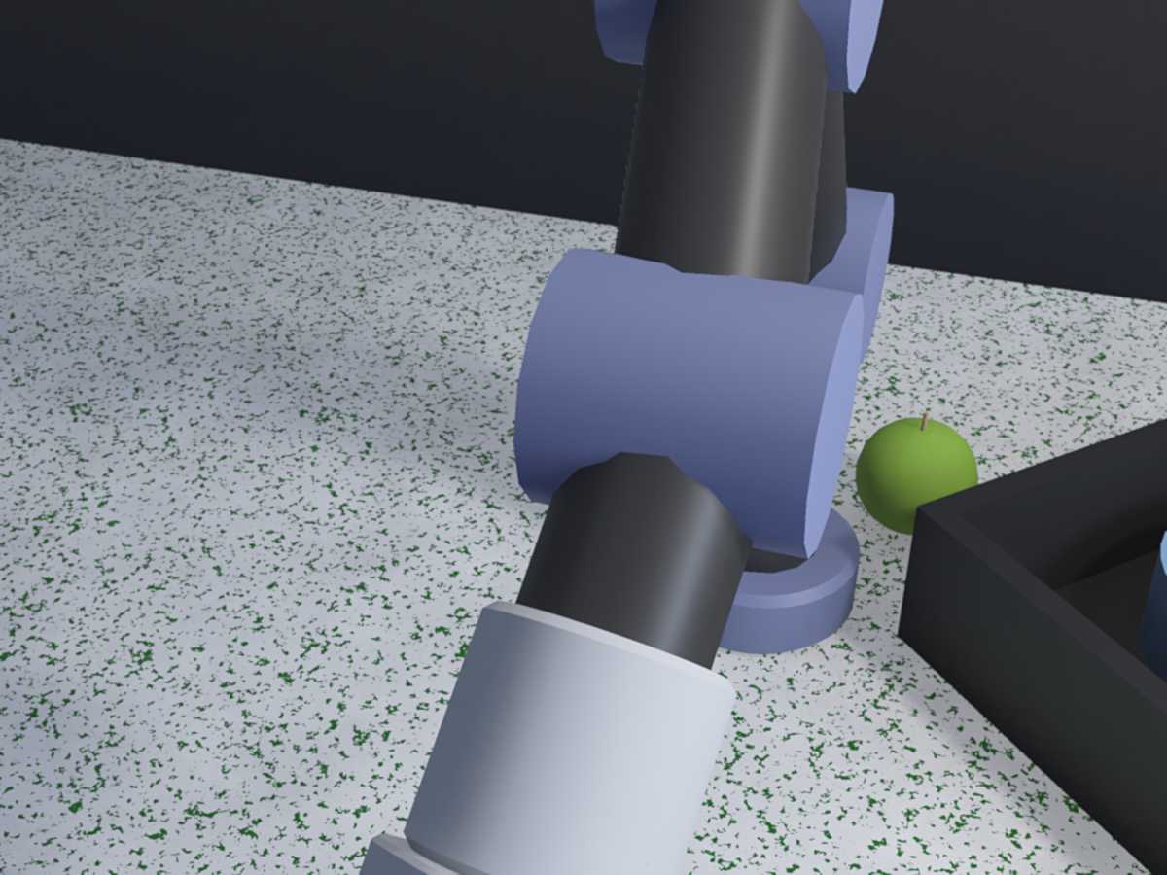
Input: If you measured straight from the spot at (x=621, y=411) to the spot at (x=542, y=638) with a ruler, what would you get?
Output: 0.061 meters
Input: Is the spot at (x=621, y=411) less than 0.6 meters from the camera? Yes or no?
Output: Yes
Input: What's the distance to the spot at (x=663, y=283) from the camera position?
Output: 0.430 meters
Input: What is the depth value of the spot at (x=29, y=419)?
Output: 0.909 meters
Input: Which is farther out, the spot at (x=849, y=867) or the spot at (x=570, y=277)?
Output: The spot at (x=849, y=867)
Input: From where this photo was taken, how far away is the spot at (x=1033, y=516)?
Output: 0.745 meters
